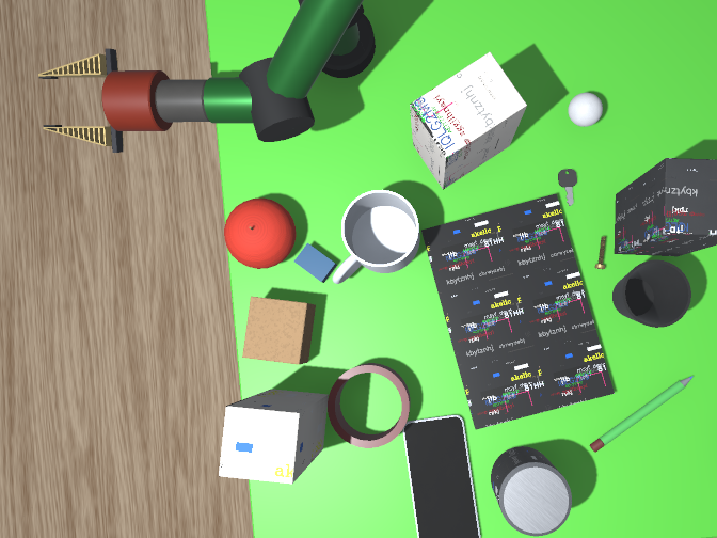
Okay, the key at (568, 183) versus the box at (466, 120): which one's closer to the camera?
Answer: box
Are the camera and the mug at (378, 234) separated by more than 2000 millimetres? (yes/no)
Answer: No.
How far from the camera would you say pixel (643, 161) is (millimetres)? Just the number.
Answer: 850
